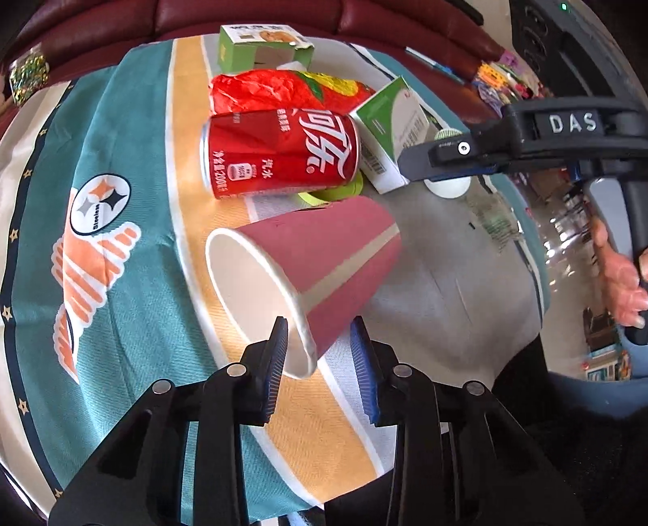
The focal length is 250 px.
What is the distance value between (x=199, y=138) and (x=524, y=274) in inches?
15.79

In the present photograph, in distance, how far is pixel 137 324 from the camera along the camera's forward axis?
0.115 meters

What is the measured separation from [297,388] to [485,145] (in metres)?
0.153

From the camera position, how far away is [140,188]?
146mm

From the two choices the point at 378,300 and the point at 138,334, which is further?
the point at 378,300

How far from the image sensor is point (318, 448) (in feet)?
0.377

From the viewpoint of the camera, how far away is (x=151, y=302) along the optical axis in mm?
122

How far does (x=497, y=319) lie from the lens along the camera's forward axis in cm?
19.8

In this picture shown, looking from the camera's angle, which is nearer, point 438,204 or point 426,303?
point 426,303

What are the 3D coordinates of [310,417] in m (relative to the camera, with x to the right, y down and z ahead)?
(-0.003, 0.088, 0.122)

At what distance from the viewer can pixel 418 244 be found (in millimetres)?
200

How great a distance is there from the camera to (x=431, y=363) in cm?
15.8

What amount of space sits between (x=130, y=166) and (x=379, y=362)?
220 mm

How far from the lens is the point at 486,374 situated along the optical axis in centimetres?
17.1

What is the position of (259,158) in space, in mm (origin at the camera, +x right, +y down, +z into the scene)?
(-31, -58, 125)

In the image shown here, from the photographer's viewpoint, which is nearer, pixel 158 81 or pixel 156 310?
pixel 156 310

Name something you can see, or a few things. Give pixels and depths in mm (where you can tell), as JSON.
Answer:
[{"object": "red can", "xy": [283, 153], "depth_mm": 128}, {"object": "dark red sofa", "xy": [242, 15]}]

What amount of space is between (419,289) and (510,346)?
0.144 meters
